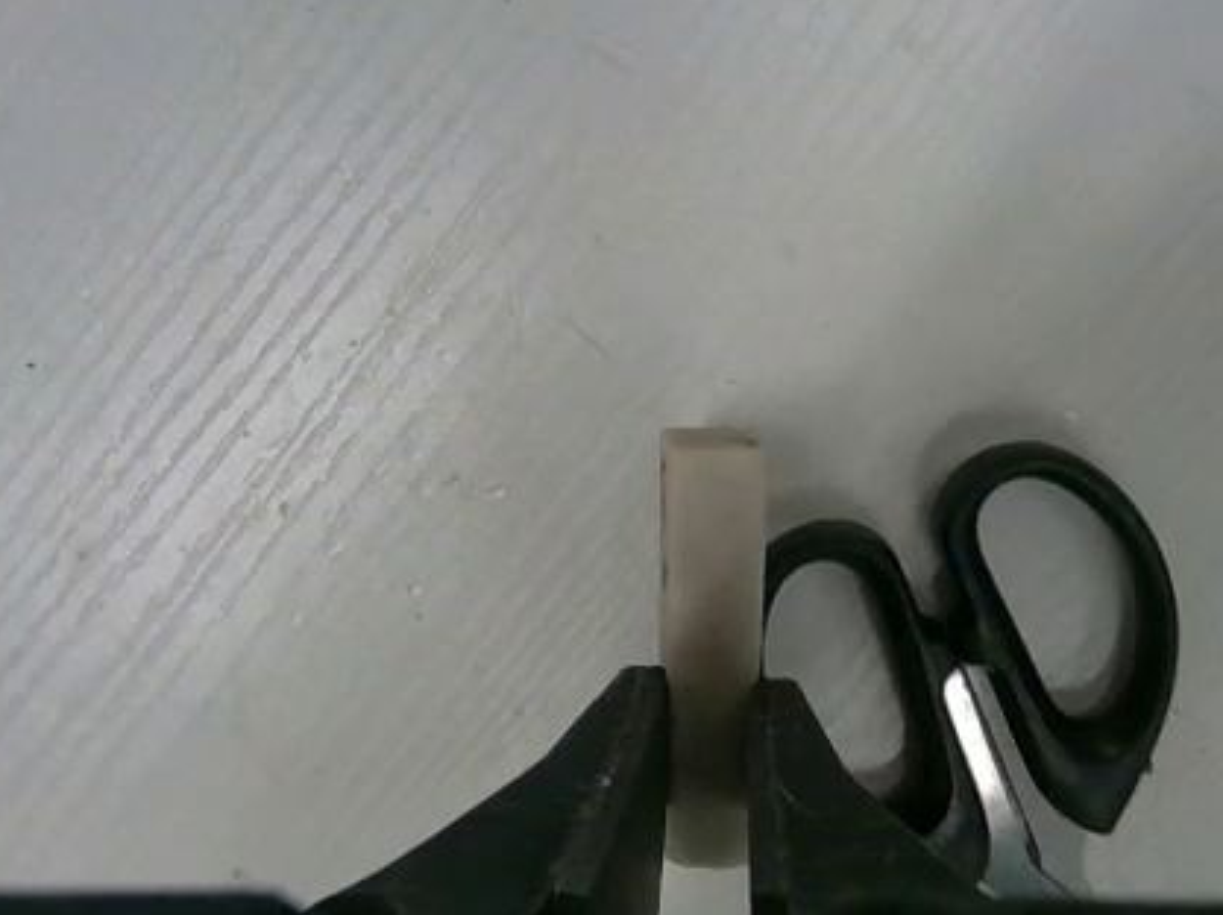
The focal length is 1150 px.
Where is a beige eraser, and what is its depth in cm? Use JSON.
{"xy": [711, 464], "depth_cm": 13.5}
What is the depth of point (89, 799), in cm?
17.2
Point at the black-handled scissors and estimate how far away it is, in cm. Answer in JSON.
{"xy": [966, 652], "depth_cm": 16.8}
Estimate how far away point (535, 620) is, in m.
0.169
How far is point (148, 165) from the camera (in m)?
0.153
